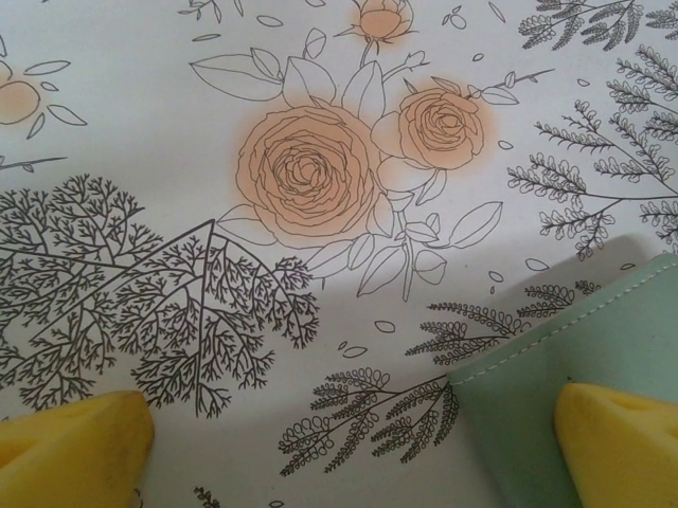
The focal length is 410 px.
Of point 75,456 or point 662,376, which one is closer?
point 75,456

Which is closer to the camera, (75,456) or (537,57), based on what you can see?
(75,456)

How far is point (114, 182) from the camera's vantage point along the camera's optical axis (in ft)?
0.344

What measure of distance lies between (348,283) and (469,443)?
0.169 ft

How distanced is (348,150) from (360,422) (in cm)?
7.2

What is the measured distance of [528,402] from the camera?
0.317 ft

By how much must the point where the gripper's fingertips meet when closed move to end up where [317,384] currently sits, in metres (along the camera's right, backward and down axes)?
(-0.008, -0.008, -0.002)

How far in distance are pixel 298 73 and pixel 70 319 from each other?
8.8 cm

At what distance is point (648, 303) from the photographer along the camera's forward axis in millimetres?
105

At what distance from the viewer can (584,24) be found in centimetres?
13.7

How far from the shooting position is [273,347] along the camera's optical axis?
102 mm

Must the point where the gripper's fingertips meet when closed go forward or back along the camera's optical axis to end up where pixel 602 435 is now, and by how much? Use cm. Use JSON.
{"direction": "back", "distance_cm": 1.7}

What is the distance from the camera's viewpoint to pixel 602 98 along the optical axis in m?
0.132

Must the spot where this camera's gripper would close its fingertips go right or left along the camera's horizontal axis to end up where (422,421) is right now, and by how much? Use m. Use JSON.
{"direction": "right", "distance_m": 0.018}

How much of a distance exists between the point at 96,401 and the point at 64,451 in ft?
0.050

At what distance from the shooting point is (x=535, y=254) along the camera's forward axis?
0.385 feet

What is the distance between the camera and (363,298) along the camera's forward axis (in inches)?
4.25

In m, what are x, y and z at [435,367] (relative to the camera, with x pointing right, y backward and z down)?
(0.024, -0.107, 0.029)

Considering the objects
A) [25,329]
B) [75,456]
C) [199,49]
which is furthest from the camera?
[199,49]

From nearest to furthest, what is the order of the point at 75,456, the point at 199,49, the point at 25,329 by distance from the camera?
the point at 75,456
the point at 25,329
the point at 199,49

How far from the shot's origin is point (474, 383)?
0.099 m

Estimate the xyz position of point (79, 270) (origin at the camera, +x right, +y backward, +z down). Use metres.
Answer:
(-0.064, -0.100, 0.004)

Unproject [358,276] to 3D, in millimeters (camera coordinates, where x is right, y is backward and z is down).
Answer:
(4, -109, 6)

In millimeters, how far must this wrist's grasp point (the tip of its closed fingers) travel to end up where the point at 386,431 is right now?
16

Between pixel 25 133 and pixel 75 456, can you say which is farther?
pixel 25 133

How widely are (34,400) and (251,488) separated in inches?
2.10
